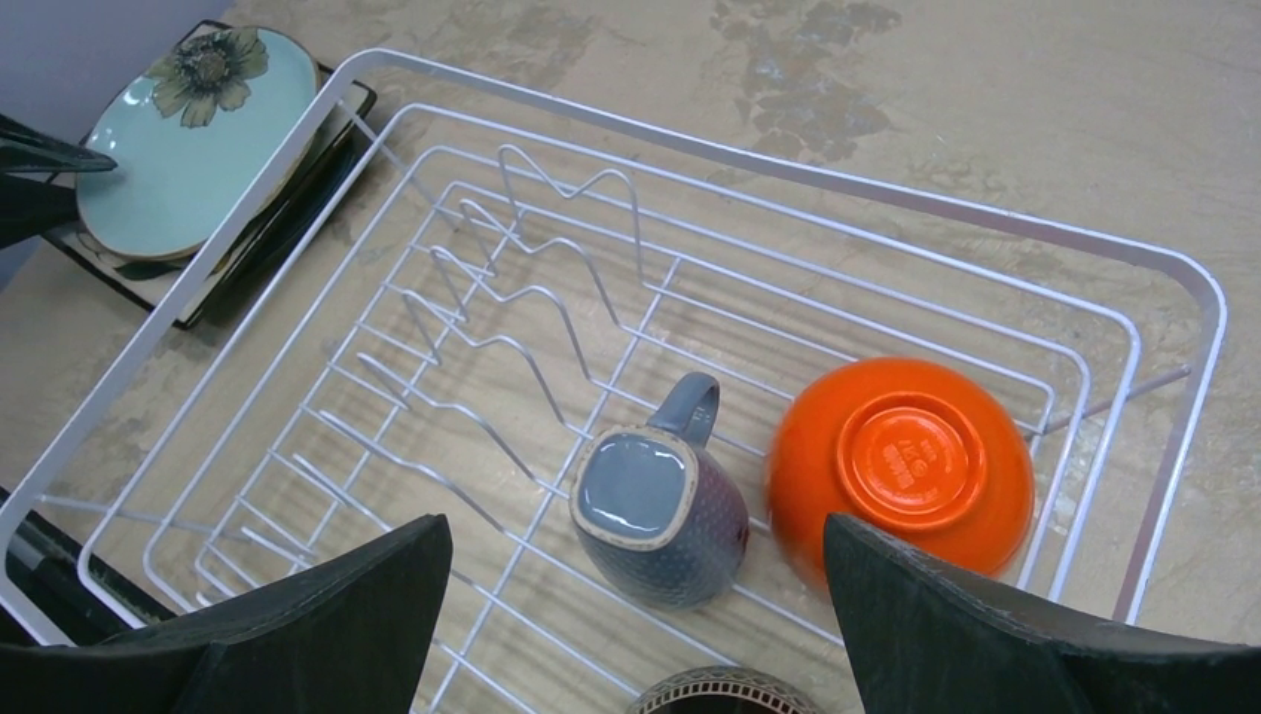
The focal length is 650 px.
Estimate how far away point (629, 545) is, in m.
0.214
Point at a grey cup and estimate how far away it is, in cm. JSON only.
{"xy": [659, 512], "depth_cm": 21.6}
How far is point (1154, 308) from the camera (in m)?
0.310
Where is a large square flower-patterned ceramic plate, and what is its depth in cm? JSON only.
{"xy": [198, 119], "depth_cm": 49.0}
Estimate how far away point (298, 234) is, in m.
0.448
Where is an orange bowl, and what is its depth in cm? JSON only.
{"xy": [900, 449], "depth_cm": 23.5}
